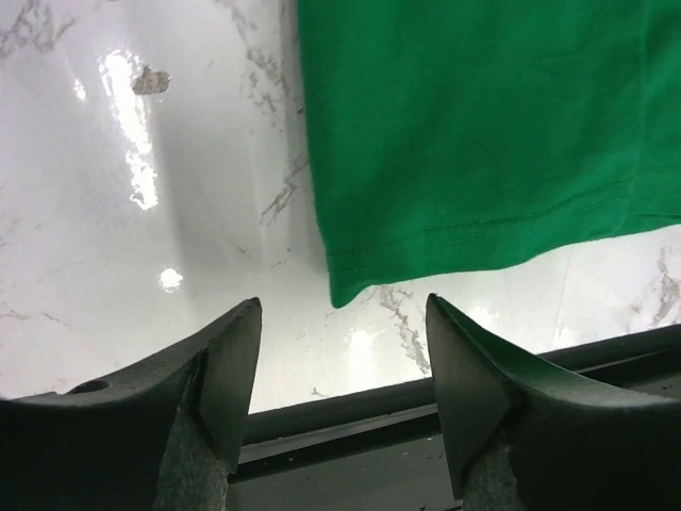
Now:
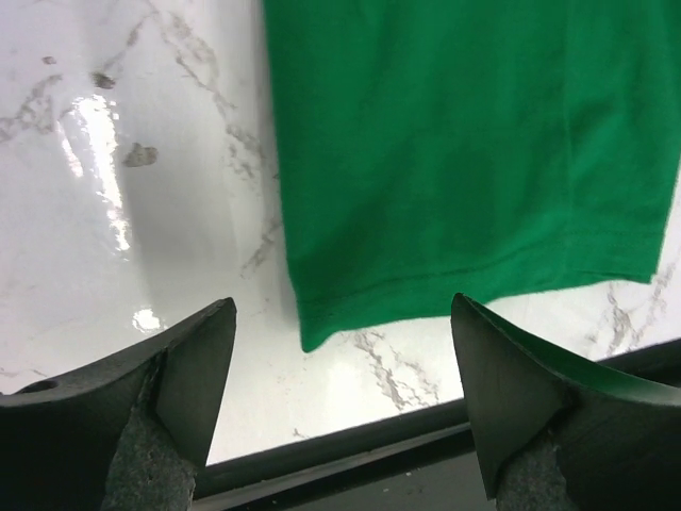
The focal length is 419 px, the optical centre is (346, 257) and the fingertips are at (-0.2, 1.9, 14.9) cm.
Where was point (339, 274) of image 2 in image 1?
[372, 222]
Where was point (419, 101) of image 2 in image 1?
[466, 21]
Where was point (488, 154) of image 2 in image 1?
[545, 84]
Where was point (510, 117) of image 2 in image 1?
[572, 39]
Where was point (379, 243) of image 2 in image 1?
[418, 188]
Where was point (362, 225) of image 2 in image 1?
[398, 167]
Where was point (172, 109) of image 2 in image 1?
[186, 28]
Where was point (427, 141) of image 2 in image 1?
[473, 68]
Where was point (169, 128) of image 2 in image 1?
[182, 51]
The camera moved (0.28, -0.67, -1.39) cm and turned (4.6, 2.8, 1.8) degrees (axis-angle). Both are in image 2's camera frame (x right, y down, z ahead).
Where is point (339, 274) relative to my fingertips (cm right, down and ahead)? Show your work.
Same point in image 1: (372, 222)
Lens distortion: small
Corrected for the turn = (372, 222) rotated by (-4.6, -2.8, -1.8) degrees = (351, 255)
Parallax in y = 255 - 274 = -19 px
Pixels from centre = 255 - 257 = -2 px
Depth = (focal length * move down - pixels from centre * move ahead) / parallax = (419 * (-0.67) - (-2) * (-1.39)) / (-19) = (-280.73 - 2.78) / (-19) = -283.51 / (-19) = 14.9 cm
Right of the camera = (x - centre x) * depth / focal length = (339 - 346) * 14.9 / 419 = -0.2 cm
Down from the camera = (y - centre y) * depth / focal length = (274 - 257) * 14.9 / 419 = 0.6 cm
Offset = (right, down, depth) - fingertips = (-0.2, 0.6, 14.9) - (-0.2, 1.9, 14.9) = (0.0, -1.3, 0.0) cm
Is that point where the fingertips would close? maybe
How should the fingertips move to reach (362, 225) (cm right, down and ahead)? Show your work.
Same point in image 1: (398, 167)
Lens distortion: small
Corrected for the turn = (398, 167) rotated by (-4.6, -2.8, -1.8) degrees = (374, 201)
Parallax in y = 201 - 225 = -24 px
Pixels from centre = 201 - 257 = -56 px
Depth = (focal length * move down - pixels from centre * move ahead) / parallax = (419 * (-0.67) - (-56) * (-1.39)) / (-24) = (-280.73 - 77.84) / (-24) = -358.57 / (-24) = 14.9 cm
Right of the camera = (x - centre x) * depth / focal length = (362 - 346) * 14.9 / 419 = 0.6 cm
Down from the camera = (y - centre y) * depth / focal length = (225 - 257) * 14.9 / 419 = -1.1 cm
Offset = (right, down, depth) - fingertips = (0.6, -1.1, 14.9) - (-0.2, 1.9, 14.9) = (0.8, -3.0, 0.0) cm
Is that point where the fingertips would close? no
